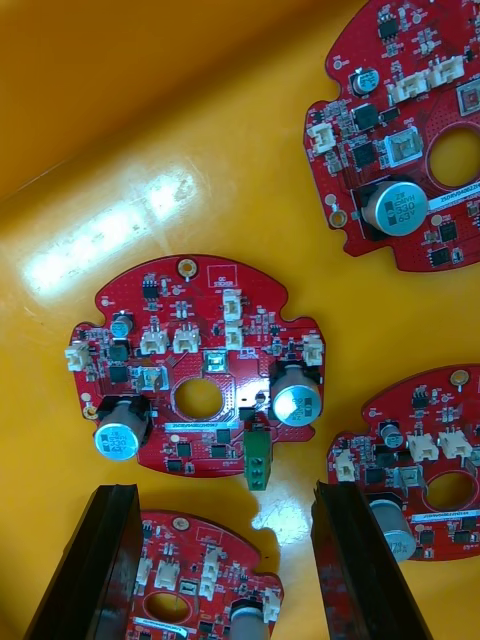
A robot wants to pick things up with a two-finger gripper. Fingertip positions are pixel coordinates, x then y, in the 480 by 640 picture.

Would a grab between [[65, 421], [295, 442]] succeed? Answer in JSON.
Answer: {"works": true}

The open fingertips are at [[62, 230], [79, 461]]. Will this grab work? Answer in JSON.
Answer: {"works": false, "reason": "slips"}

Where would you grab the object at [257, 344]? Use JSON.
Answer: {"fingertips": [[227, 479], [286, 253]]}

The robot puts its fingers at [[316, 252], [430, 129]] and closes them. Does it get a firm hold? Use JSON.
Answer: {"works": true}

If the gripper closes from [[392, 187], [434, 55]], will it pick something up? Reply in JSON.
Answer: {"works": false, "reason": "finger_hits_object"}

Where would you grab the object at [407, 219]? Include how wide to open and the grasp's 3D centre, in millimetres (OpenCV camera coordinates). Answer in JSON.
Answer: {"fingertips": [[371, 263], [397, 144]], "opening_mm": 38, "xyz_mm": [49, -33, 126]}

